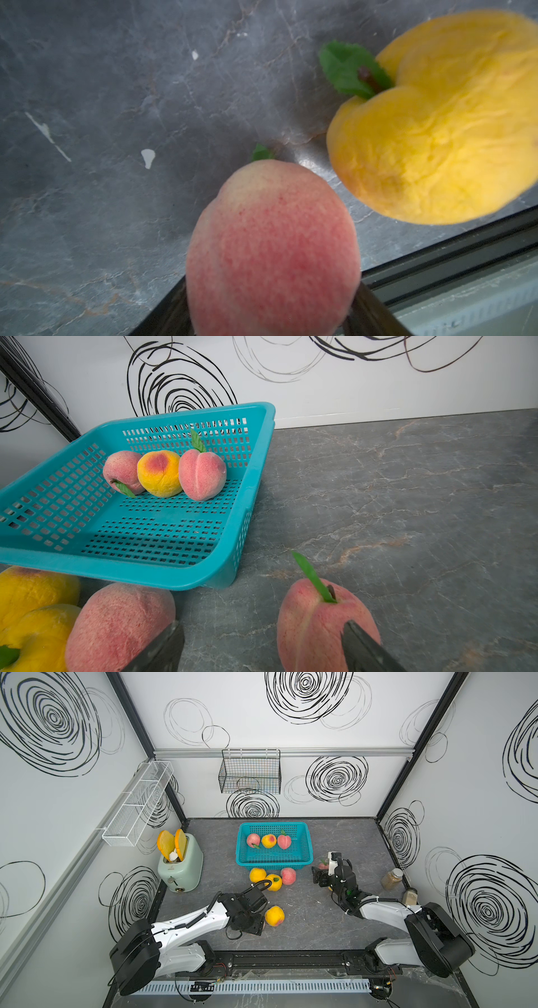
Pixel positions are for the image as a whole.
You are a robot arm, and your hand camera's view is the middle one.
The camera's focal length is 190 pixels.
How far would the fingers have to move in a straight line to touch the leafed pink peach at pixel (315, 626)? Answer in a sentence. Measured at the fingertips, my distance to the leafed pink peach at pixel (315, 626) is 50 mm.
